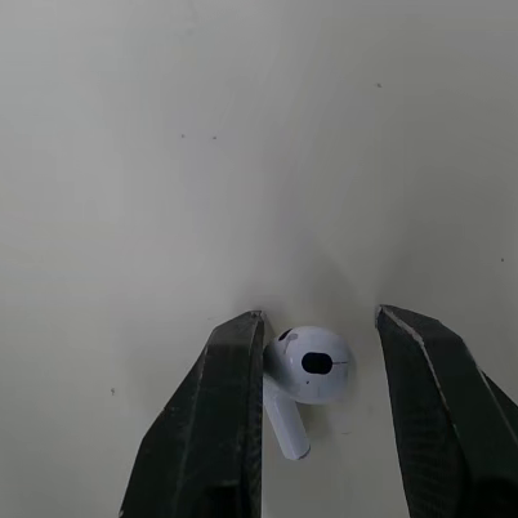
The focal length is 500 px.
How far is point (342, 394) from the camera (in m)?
0.10
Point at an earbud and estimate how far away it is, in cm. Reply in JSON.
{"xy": [307, 362], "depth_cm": 9.7}
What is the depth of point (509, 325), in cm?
10.5
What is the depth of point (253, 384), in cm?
7.5
